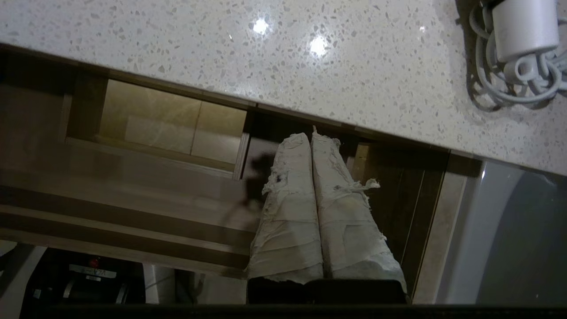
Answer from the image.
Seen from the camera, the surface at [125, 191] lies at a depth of 77.5cm.
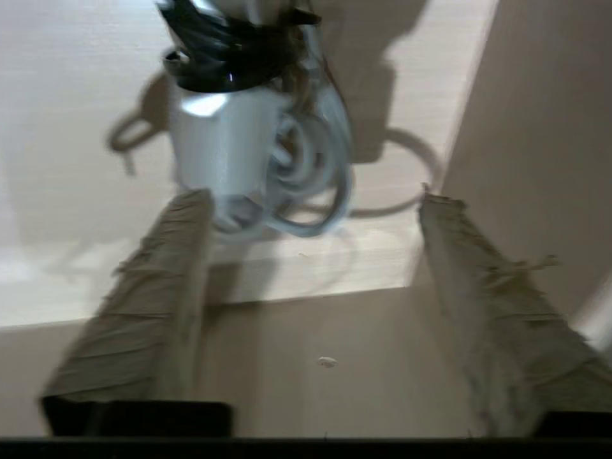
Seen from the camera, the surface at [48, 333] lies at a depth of 26.9cm.
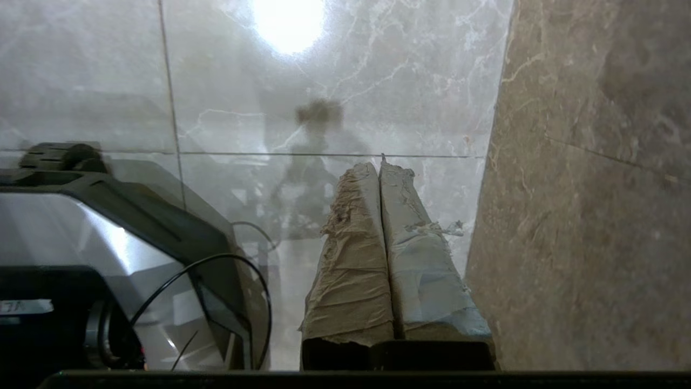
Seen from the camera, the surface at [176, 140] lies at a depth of 59.5cm.
